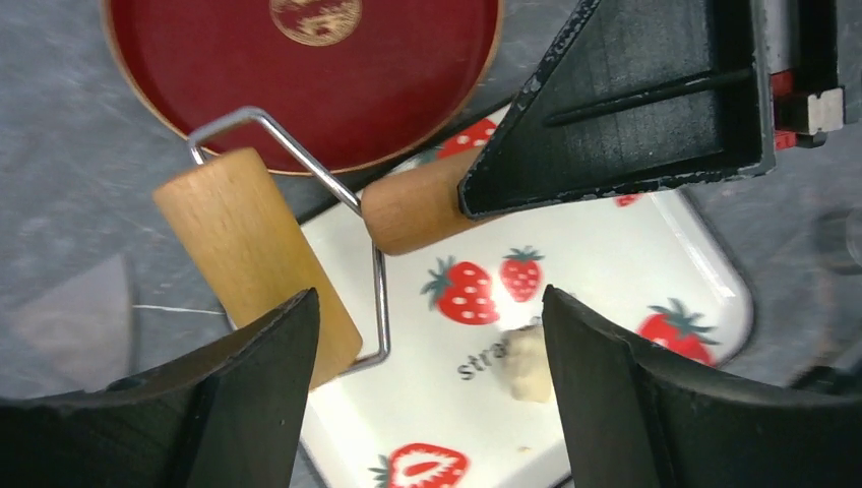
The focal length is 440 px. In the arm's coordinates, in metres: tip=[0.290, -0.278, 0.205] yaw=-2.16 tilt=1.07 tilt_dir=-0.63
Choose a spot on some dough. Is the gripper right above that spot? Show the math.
Dough: at (525, 361)
Spot straight below the gripper: (416, 316)
Error right in the picture ≈ 0.074 m
Error up in the picture ≈ -0.032 m
Picture right, in the arm's axes = (cos(yaw), sin(yaw)) = (cos(-2.16), sin(-2.16)) = (-0.556, -0.831)
Picture up, in the arm's axes = (-sin(yaw), cos(yaw)) = (0.831, -0.556)
Move = error right · picture right + error up · picture up = 0.074 · (-0.556, -0.831) + (-0.032) · (0.831, -0.556) = (-0.068, -0.044) m
New position = tip + move = (0.290, -0.278) + (-0.068, -0.044) = (0.222, -0.322) m
Length of the move = √((-0.068)² + (-0.044)²) = 0.081 m
Lined up (within 0.02 m)? 0.081 ≥ 0.02, so no
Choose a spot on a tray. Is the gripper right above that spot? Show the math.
Tray: at (417, 421)
Spot straight below the gripper: (416, 316)
Error right in the picture ≈ 0.001 m
Error up in the picture ≈ -0.077 m
Picture right, in the arm's axes = (cos(yaw), sin(yaw)) = (cos(-2.16), sin(-2.16)) = (-0.556, -0.831)
Picture up, in the arm's axes = (-sin(yaw), cos(yaw)) = (0.831, -0.556)
Move = error right · picture right + error up · picture up = 0.001 · (-0.556, -0.831) + (-0.077) · (0.831, -0.556) = (-0.065, 0.042) m
New position = tip + move = (0.290, -0.278) + (-0.065, 0.042) = (0.225, -0.236) m
Length of the move = √((-0.065)² + 0.042²) = 0.077 m
Lined up (within 0.02 m)? 0.077 ≥ 0.02, so no
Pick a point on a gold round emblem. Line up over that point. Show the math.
Gold round emblem: at (315, 22)
Spot straight below the gripper: (416, 316)
Error right in the picture ≈ -0.084 m
Error up in the picture ≈ 0.236 m
Picture right, in the arm's axes = (cos(yaw), sin(yaw)) = (cos(-2.16), sin(-2.16)) = (-0.556, -0.831)
Picture up, in the arm's axes = (-sin(yaw), cos(yaw)) = (0.831, -0.556)
Move = error right · picture right + error up · picture up = -0.084 · (-0.556, -0.831) + 0.236 · (0.831, -0.556) = (0.243, -0.061) m
New position = tip + move = (0.290, -0.278) + (0.243, -0.061) = (0.533, -0.339) m
Length of the move = √(0.243² + (-0.061)²) = 0.251 m
Lined up already (within 0.02 m)? 0.251 ≥ 0.02, so no
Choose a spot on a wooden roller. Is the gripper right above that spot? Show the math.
Wooden roller: at (223, 205)
Spot straight below the gripper: (416, 316)
Error right in the picture ≈ -0.071 m
Error up in the picture ≈ 0.031 m
Picture right, in the arm's axes = (cos(yaw), sin(yaw)) = (cos(-2.16), sin(-2.16)) = (-0.556, -0.831)
Picture up, in the arm's axes = (-sin(yaw), cos(yaw)) = (0.831, -0.556)
Move = error right · picture right + error up · picture up = -0.071 · (-0.556, -0.831) + 0.031 · (0.831, -0.556) = (0.065, 0.042) m
New position = tip + move = (0.290, -0.278) + (0.065, 0.042) = (0.355, -0.236) m
Length of the move = √(0.065² + 0.042²) = 0.077 m
Lined up (within 0.02 m)? 0.077 ≥ 0.02, so no
